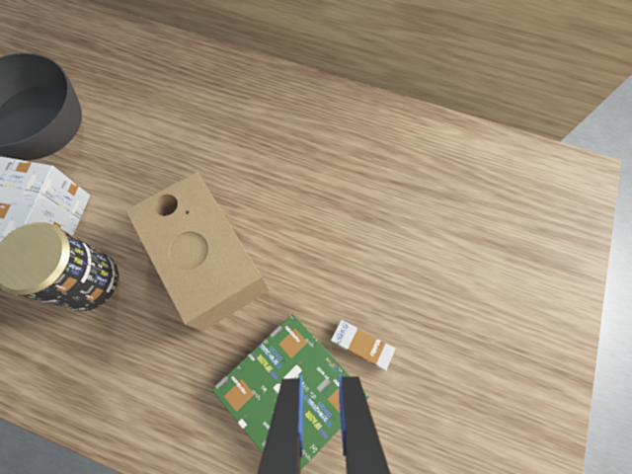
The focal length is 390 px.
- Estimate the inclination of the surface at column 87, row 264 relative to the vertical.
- Around 0°
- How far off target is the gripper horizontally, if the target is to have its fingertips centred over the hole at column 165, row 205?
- Around 249mm
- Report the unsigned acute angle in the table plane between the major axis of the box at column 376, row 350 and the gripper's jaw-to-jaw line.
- Around 30°
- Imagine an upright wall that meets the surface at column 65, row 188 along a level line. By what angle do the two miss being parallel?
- Around 0°
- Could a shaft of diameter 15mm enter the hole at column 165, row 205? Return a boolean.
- True
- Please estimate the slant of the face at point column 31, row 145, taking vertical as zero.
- Around 10°
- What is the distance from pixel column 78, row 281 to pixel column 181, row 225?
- Around 117mm
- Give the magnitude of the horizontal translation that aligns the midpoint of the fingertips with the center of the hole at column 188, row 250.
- Around 189mm
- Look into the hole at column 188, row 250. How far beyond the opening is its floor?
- Around 3mm
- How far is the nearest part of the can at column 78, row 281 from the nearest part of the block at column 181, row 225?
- Around 53mm
